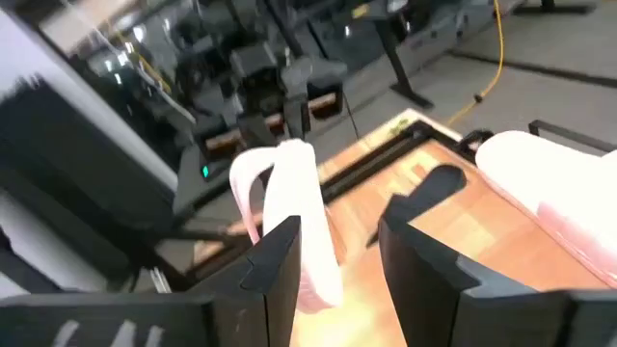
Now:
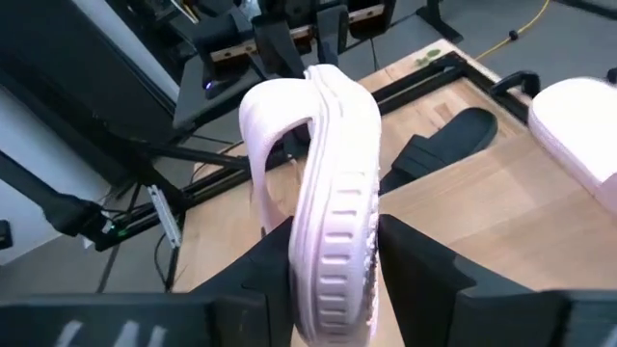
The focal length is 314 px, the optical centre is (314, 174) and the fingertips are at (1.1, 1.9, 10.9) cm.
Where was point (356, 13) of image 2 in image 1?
[314, 103]
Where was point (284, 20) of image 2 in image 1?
[260, 113]
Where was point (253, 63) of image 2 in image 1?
[241, 147]
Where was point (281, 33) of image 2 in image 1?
[258, 121]
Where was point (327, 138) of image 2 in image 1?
[284, 178]
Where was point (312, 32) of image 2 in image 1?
[283, 119]
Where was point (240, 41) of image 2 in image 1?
[227, 131]
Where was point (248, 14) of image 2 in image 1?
[233, 112]
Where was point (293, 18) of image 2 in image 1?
[266, 111]
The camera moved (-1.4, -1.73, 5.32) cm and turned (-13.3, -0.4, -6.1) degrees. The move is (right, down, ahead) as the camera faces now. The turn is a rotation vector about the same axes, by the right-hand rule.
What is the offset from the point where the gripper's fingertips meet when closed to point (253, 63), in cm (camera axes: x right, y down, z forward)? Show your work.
In image 1: (241, 147)
Lens distortion: small
Corrected for the turn = (241, 147) rotated by (13.3, 0.4, 6.1) degrees = (247, 63)
Parallax in x = 247 - 253 = -6 px, too small to triangulate
Depth ≈ 29.4 cm
Right of the camera = (x - centre x) · depth / focal length = (253 - 314) · 29.4 / 314 = -5.7 cm
Down from the camera = (y - centre y) · depth / focal length = (63 - 174) · 29.4 / 314 = -10.4 cm
Offset = (right, down, depth) - fingertips = (-5.7, -10.4, 29.4) - (1.1, 1.9, 10.9) = (-6.8, -12.3, 18.5) cm
Between the fingers? no
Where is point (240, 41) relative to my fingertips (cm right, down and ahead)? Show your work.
In image 1: (227, 131)
Lens distortion: small
Corrected for the turn = (227, 131) rotated by (13.3, 0.4, 6.1) degrees = (233, 43)
Parallax in x = 233 - 240 = -7 px, too small to triangulate
Depth ≈ 27.8 cm
Right of the camera = (x - centre x) · depth / focal length = (240 - 314) · 27.8 / 314 = -6.6 cm
Down from the camera = (y - centre y) · depth / focal length = (41 - 174) · 27.8 / 314 = -11.8 cm
Offset = (right, down, depth) - fingertips = (-6.6, -11.8, 27.8) - (1.1, 1.9, 10.9) = (-7.7, -13.7, 16.9) cm
Between the fingers? no
